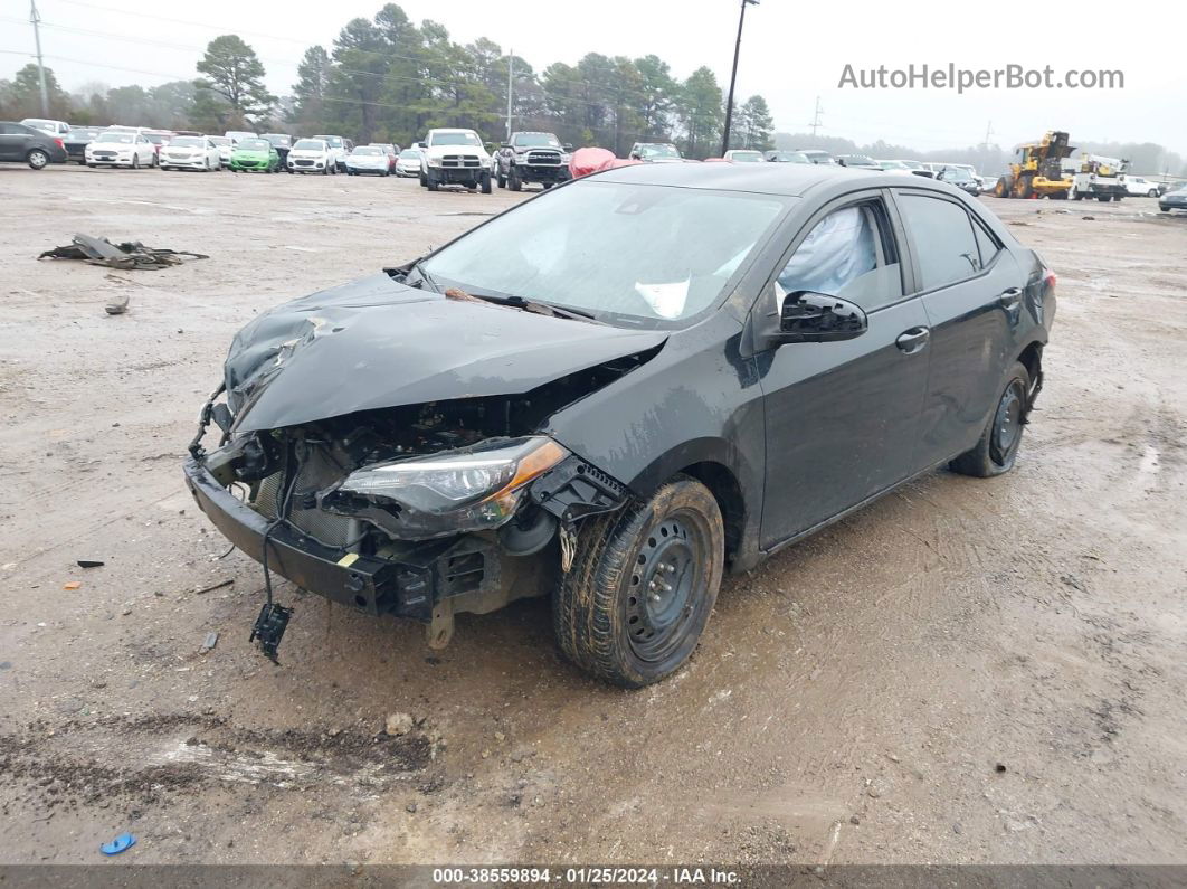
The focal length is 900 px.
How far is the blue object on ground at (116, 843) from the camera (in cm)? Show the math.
Edges: (102, 854), (134, 836)
Actual span ≈ 9.9 cm
Span in the image = √((134 - 102)² + (854 - 836)²) = 37 px
Depth = focal length · actual span / span in the image = 900 · 9.9 / 37 = 240.8 cm
